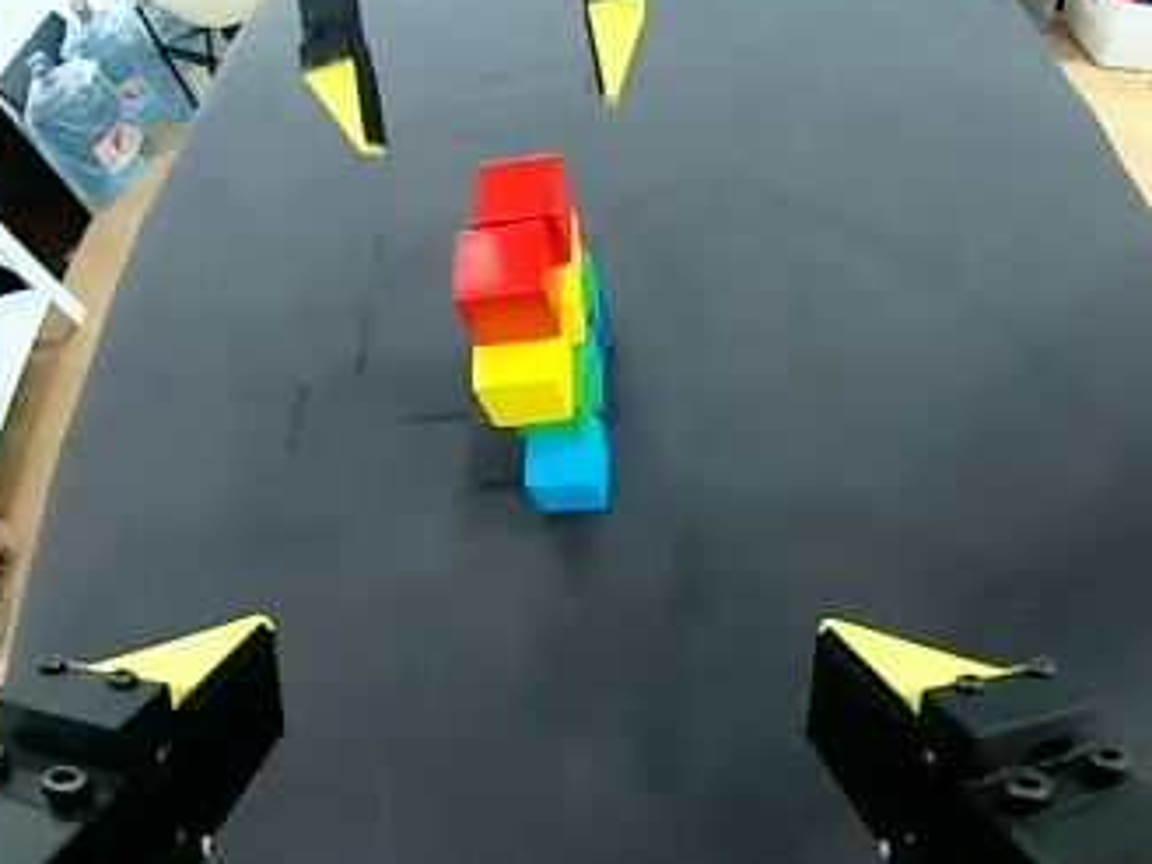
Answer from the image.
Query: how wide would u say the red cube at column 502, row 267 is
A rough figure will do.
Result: 3 cm
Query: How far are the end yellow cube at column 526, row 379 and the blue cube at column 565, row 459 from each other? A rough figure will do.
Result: 6 cm
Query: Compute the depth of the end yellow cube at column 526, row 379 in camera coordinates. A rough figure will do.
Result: 25 cm
